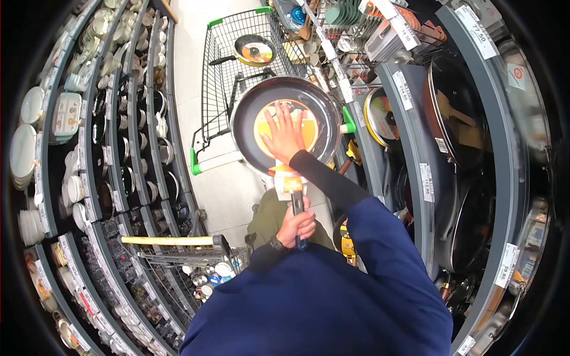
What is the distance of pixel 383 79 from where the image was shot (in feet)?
1.25

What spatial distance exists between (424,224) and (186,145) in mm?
1708

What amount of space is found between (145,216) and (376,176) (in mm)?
1199

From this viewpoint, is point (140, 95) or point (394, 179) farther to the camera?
point (140, 95)

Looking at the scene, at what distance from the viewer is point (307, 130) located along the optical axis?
1.653ft

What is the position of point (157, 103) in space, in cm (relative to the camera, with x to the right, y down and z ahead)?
(-111.4, -69.2, 113.2)

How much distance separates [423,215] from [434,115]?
0.27 metres

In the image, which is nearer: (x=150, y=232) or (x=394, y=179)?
(x=394, y=179)

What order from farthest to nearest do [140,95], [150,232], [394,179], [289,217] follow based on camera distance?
[140,95], [150,232], [394,179], [289,217]

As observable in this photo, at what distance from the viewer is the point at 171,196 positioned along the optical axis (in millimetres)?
1188

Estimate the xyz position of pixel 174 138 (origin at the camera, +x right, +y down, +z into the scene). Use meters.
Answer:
(-0.983, -0.396, 1.306)

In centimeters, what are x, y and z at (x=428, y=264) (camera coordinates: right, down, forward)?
(43.1, 24.6, 40.8)

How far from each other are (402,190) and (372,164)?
0.16m

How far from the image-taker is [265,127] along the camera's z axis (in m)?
0.48

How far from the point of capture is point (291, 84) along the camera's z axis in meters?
0.46

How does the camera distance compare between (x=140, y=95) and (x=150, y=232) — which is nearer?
(x=150, y=232)

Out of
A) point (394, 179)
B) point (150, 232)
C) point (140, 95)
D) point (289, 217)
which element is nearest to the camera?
point (289, 217)

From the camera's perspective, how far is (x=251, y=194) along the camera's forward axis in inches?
58.41

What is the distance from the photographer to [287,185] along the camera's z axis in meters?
0.44

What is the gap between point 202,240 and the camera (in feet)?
1.68

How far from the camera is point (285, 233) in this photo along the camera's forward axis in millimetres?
419

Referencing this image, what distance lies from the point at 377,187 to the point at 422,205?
26.5 cm

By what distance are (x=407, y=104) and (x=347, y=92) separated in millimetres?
331
